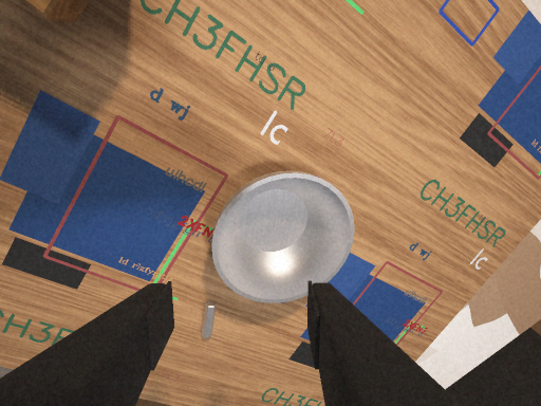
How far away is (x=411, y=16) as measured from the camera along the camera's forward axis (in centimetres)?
23.0

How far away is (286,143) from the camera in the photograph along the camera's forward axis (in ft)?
0.802

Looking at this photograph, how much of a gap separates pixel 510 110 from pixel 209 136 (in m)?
0.224

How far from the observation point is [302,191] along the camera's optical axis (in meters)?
0.253

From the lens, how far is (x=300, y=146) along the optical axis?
0.248 meters

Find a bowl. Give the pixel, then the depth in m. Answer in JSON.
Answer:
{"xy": [282, 236], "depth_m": 0.268}

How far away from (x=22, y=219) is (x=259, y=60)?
6.81 inches

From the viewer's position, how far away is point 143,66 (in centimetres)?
20.6

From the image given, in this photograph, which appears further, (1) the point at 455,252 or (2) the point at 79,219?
(1) the point at 455,252

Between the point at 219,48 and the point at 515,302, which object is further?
the point at 515,302

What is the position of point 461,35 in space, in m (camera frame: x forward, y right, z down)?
(0.243, 0.126, -0.111)

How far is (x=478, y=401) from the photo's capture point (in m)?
1.238

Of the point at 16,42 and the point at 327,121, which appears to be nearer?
the point at 16,42

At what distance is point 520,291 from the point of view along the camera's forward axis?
1.191 feet

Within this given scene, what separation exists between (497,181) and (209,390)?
0.298 meters

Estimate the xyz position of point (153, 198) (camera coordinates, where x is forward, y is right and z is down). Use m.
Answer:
(0.238, -0.076, -0.003)

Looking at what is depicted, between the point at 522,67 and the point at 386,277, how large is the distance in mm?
187

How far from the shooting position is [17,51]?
0.190 metres
